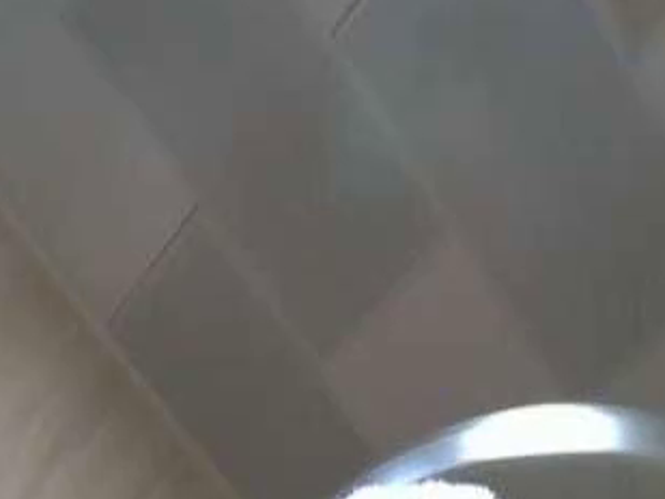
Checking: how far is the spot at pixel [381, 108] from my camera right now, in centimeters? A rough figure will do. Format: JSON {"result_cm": 108}
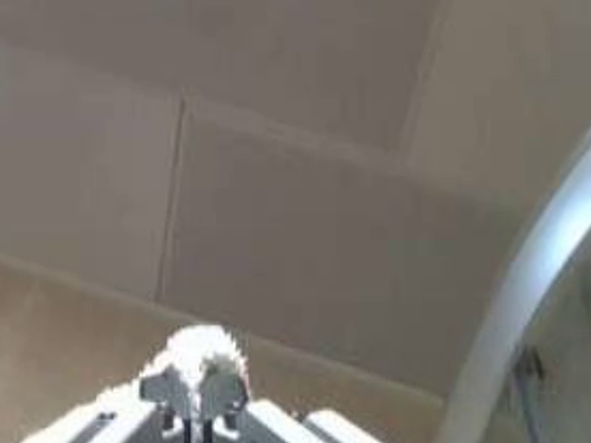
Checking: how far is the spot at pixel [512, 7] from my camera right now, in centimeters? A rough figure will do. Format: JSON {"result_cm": 85}
